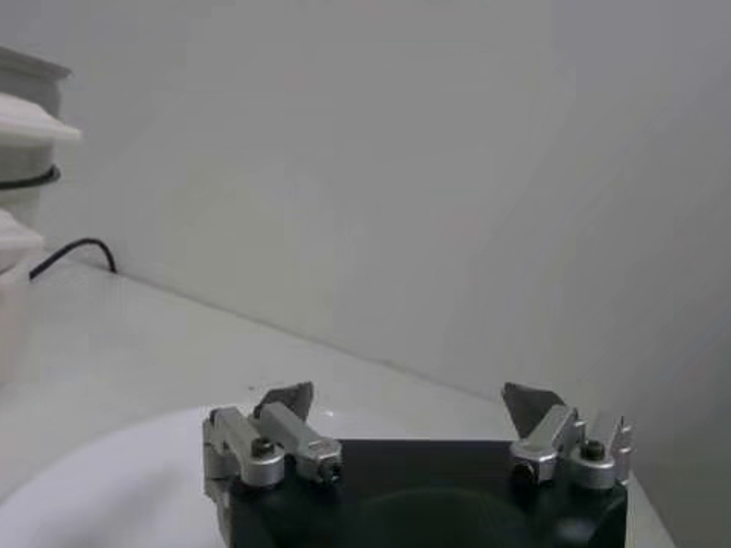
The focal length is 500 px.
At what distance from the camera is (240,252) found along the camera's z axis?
0.627 metres

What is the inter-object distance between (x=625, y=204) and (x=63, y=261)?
0.673m

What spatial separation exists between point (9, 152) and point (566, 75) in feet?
1.601

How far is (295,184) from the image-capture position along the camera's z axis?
1.967 feet

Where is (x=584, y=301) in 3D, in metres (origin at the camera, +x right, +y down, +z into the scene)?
(0.245, 0.031, 0.550)

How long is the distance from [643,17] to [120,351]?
59.6 centimetres

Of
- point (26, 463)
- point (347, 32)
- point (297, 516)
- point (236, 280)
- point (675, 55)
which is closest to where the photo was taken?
point (297, 516)

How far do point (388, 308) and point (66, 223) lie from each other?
1.465ft

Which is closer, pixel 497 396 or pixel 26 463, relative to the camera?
pixel 26 463

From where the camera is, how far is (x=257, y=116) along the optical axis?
0.601m

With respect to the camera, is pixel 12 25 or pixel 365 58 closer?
pixel 365 58

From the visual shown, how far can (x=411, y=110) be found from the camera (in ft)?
1.823

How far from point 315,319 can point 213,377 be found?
0.191 metres

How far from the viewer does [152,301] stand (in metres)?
0.600

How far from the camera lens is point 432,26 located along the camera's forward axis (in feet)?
1.760

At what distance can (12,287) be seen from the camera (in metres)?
0.333

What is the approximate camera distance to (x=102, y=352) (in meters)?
0.439

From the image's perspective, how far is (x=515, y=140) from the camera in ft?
1.761

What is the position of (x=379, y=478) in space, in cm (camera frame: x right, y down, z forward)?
(0.4, 6.0, 14.6)

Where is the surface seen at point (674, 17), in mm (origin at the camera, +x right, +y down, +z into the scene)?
(307, -255, 486)

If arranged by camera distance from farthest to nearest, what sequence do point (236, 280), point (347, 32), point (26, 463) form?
point (236, 280), point (347, 32), point (26, 463)

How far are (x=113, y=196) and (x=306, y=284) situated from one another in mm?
277
